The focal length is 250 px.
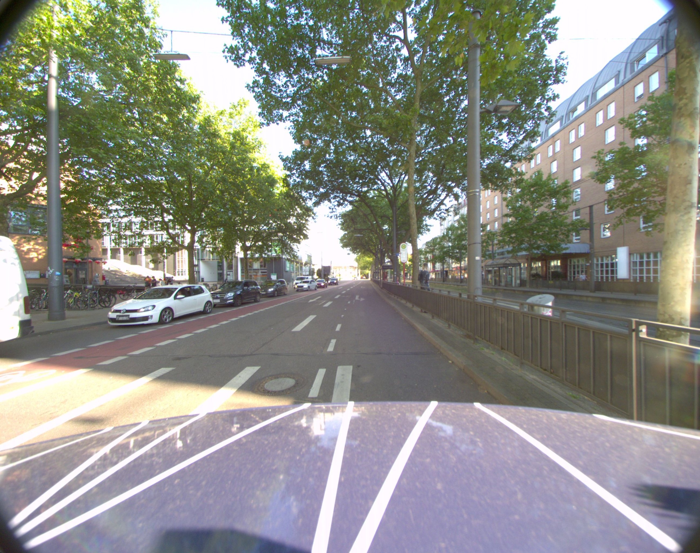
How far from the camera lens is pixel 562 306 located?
12961 millimetres

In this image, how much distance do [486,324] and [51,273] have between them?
14.4 metres

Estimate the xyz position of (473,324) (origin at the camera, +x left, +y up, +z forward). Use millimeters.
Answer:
(-2429, -893, 4905)

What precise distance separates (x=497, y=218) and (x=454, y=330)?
186ft

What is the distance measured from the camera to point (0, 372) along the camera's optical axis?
496 centimetres

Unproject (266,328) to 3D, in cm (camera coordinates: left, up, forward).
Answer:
(295, -170, 850)

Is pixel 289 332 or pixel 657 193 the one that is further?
pixel 657 193

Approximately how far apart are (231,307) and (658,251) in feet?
129

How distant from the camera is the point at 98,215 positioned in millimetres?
20166

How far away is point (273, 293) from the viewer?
21.9 metres

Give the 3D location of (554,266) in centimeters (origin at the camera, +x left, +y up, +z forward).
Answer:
(-3100, 190, 3746)

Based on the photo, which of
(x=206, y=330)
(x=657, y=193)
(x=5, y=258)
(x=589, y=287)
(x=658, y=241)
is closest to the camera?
(x=5, y=258)

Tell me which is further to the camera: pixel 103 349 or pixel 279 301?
pixel 279 301

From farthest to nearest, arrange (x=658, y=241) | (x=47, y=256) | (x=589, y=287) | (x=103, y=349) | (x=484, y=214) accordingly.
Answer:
(x=484, y=214) > (x=658, y=241) > (x=589, y=287) > (x=47, y=256) > (x=103, y=349)

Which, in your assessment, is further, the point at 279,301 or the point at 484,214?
the point at 484,214

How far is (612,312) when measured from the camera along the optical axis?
10.9m

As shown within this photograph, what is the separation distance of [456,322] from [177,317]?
1014 cm

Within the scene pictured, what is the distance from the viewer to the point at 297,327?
8418 millimetres

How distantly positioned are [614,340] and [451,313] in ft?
12.6

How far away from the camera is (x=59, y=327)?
8754mm

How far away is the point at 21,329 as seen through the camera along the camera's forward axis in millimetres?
5199

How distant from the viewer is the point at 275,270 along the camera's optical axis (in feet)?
194

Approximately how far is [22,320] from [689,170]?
34.6ft
